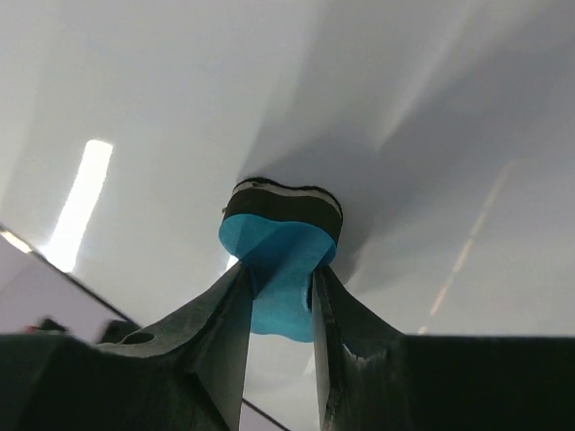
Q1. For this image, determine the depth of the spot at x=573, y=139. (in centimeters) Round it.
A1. 9 centimeters

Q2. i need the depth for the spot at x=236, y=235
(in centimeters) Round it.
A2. 13 centimeters

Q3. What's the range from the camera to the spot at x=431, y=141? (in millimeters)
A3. 105 millimeters

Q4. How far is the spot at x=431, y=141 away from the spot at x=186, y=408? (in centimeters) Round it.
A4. 9 centimeters

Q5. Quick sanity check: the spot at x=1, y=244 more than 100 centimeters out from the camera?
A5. no

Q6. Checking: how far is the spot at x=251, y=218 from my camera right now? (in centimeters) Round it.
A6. 12 centimeters

